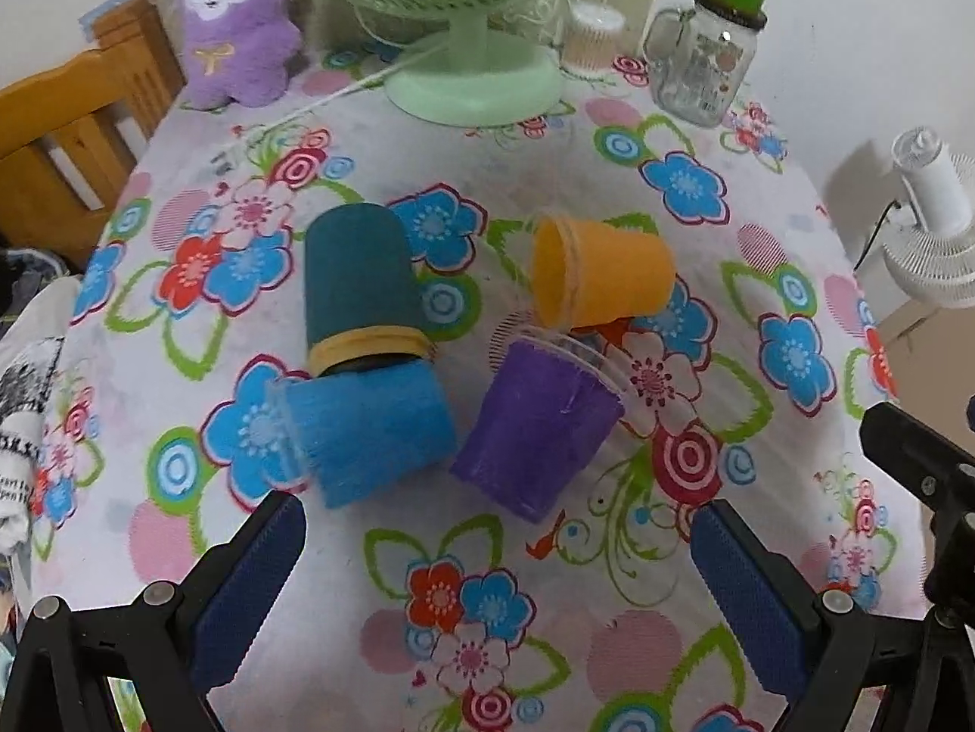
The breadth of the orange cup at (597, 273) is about 57 millimeters.
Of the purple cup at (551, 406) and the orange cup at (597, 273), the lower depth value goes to the purple cup.
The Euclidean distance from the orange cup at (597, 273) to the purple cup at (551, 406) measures 79 millimeters.
